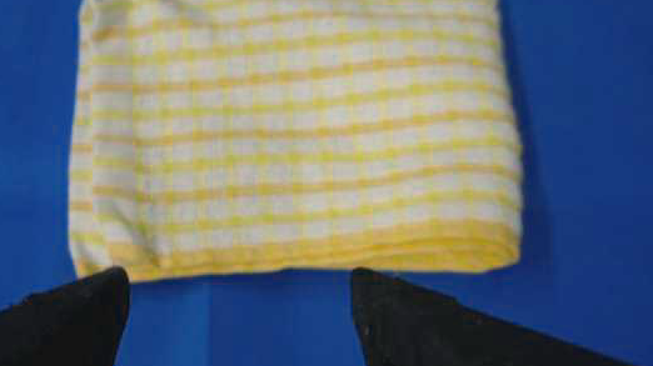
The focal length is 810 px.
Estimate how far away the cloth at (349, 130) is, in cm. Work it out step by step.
Physical span ≈ 18.8 cm
Edges: (73, 132), (516, 129)
Span in pixels = √((516 − 73)² + (132 − 129)²) = 443 px
Distance = focal length × physical span / span in pixels = 810 × 18.8 / 443 = 34.4 cm
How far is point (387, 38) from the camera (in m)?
0.354
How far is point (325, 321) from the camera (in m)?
0.326
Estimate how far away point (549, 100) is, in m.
0.357
